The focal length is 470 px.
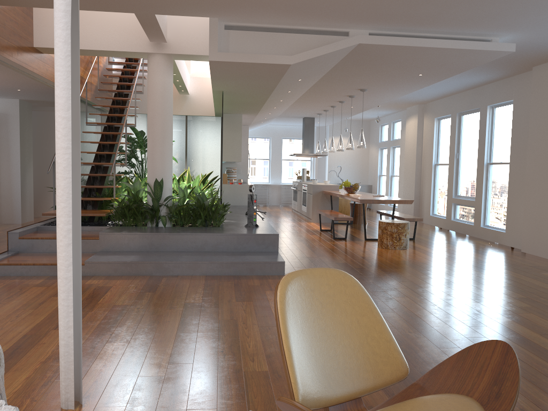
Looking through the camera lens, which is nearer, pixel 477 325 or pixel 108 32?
pixel 477 325

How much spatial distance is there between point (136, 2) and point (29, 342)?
3197 mm

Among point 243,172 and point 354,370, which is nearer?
point 354,370

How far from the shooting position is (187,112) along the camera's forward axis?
10263 millimetres

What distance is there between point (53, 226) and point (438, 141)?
25.9ft

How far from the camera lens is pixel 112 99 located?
27.6 feet

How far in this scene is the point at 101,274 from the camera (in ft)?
16.2

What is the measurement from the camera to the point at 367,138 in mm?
14810

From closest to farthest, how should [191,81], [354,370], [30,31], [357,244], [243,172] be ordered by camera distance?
[354,370], [30,31], [357,244], [191,81], [243,172]

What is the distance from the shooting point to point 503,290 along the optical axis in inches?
185

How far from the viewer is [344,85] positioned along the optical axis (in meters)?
7.73

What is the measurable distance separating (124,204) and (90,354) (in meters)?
3.54

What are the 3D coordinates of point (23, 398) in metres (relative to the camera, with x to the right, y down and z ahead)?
(-1.22, 0.94, 2.31)

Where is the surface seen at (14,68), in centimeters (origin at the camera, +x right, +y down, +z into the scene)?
(-313, -165, 572)

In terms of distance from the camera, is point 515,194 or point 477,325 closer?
point 477,325

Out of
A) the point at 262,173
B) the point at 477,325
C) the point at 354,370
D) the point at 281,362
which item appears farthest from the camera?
the point at 262,173

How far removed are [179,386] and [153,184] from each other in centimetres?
400

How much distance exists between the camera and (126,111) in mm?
8487

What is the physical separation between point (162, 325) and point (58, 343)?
70 cm

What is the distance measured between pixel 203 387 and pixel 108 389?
0.48 m

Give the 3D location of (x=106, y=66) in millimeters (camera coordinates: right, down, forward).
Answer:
(-3346, -2770, 9465)

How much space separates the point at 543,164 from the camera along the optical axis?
21.8ft

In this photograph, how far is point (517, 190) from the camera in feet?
24.3
